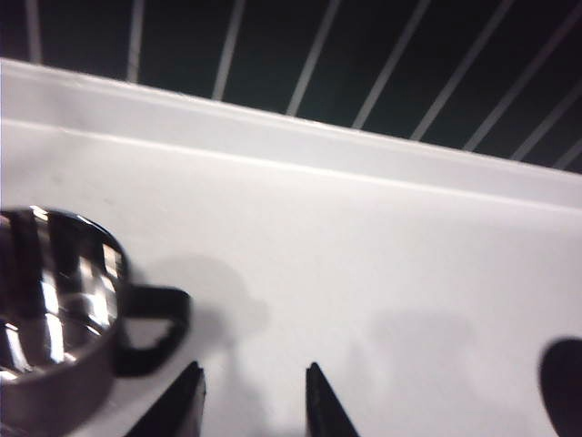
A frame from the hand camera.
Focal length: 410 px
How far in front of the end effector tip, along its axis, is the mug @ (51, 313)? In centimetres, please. 12.3
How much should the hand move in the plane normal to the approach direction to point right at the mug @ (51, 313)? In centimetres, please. left by 14.6, then down by 10.4
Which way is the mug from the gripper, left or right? left
